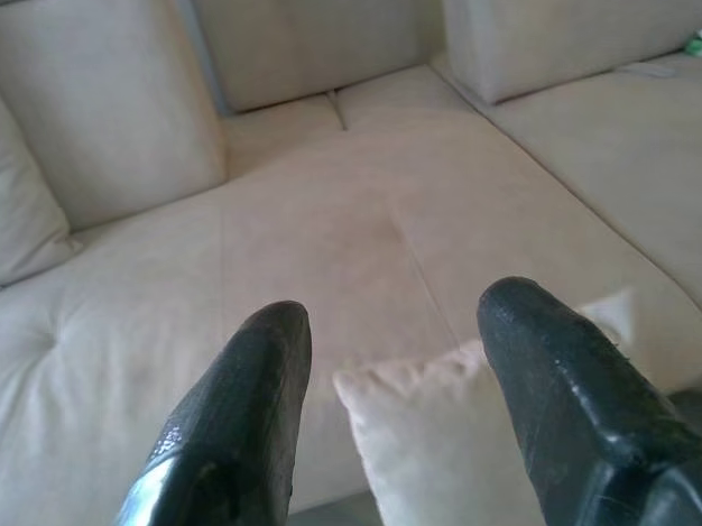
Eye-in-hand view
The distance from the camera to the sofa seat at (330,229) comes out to 72.5cm.
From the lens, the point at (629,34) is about 90.6cm away.
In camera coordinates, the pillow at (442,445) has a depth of 34.6cm.
